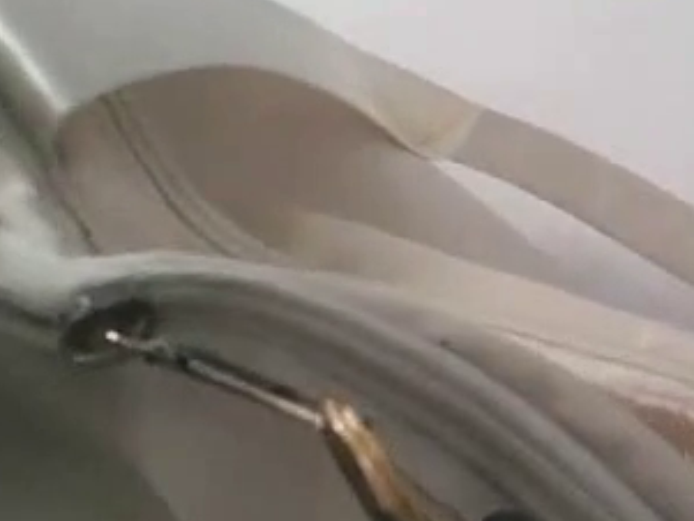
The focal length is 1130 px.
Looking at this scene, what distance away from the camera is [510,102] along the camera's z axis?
0.356 meters

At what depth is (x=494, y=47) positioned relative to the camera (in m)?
0.368

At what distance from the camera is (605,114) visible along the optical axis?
1.124 feet

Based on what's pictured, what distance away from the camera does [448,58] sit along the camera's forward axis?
37.3 centimetres

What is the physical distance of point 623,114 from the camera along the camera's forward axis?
0.340 metres
